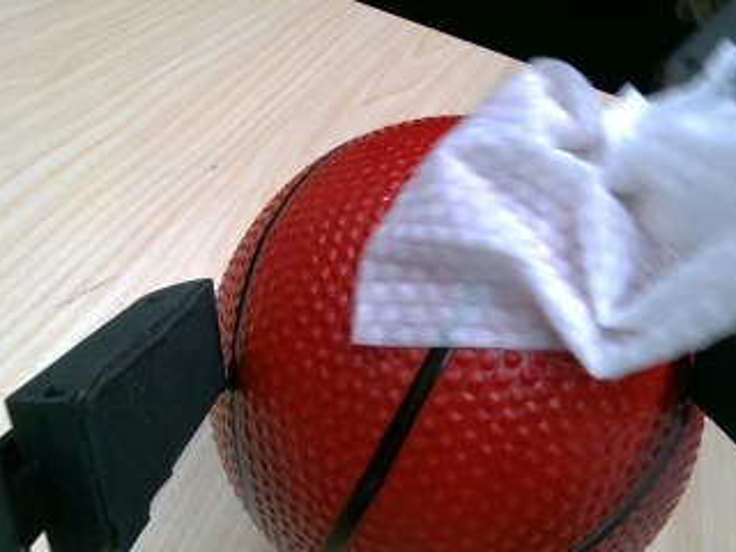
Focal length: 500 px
Seen from the camera, the point at <169, 394> lies at a depth of 0.075 meters.
The scene depth at the red dimpled ball @ <442, 449> is 0.072 meters.
As for the crumpled white wipe @ <624, 240> and the point at <19, 288>, the farther away is the point at <19, 288>.
The camera sees the point at <734, 286> at a depth of 0.066 meters.
The crumpled white wipe @ <624, 240> lies at a distance from the red dimpled ball @ <442, 449> of about 0.045 meters.
